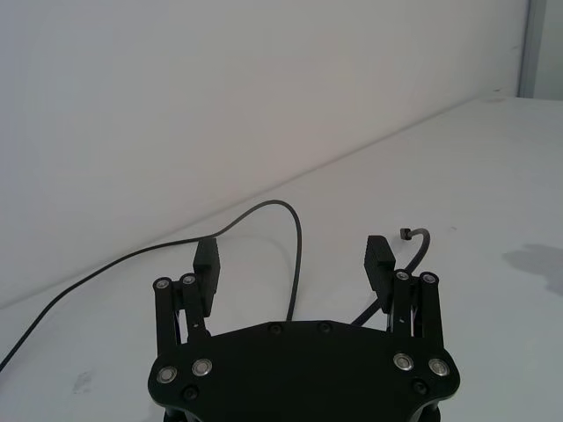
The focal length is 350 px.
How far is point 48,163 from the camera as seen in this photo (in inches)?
15.97

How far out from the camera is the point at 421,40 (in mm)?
711

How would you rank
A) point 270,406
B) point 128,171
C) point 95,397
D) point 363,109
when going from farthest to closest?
point 363,109 > point 128,171 > point 95,397 > point 270,406

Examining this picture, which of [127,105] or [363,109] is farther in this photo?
[363,109]

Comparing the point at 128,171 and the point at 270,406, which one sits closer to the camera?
the point at 270,406

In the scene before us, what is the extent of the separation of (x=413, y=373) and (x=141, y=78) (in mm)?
449

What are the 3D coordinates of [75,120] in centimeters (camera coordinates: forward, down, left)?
(40.6, -11.0, 24.3)

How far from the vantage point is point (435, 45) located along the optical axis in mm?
741

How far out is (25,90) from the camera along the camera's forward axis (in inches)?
14.59

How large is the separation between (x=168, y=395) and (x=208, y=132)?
45.1 centimetres

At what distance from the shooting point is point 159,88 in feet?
1.47

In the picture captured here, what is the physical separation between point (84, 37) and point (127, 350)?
0.35m

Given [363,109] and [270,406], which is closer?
[270,406]

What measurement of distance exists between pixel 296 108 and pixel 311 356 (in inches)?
20.79

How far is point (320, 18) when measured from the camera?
555 millimetres

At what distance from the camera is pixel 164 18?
424 millimetres

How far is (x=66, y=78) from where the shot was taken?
1.271 feet

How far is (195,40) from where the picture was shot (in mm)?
455

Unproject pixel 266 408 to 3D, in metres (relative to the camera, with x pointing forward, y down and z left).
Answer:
(0.096, 0.055, 0.004)

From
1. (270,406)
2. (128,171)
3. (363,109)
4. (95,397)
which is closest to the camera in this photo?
(270,406)

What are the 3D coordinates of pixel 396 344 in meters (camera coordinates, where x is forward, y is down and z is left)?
(0.113, 0.043, -0.038)

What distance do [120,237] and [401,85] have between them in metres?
0.62

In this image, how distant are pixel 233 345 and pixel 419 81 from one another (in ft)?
2.59
